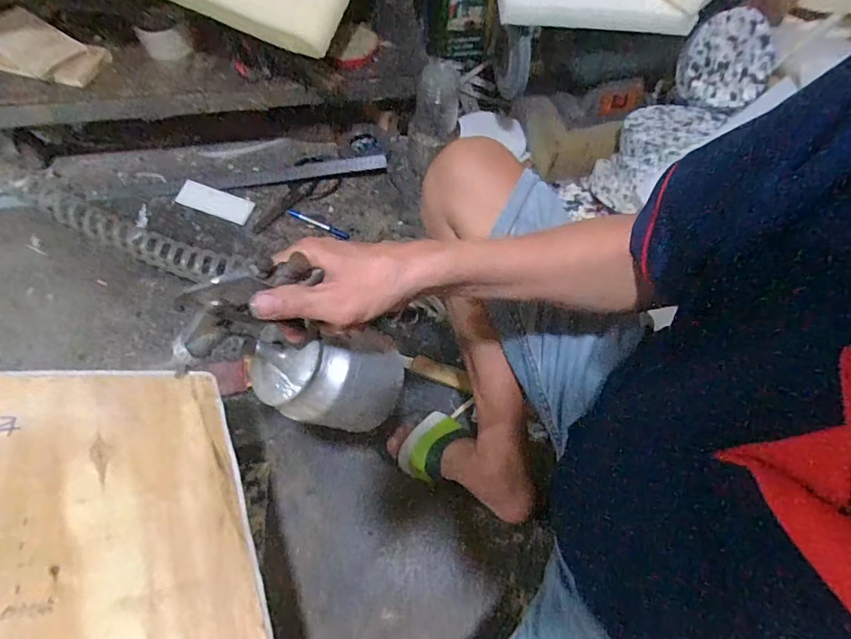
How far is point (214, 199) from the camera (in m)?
0.936
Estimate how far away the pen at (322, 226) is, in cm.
93.1
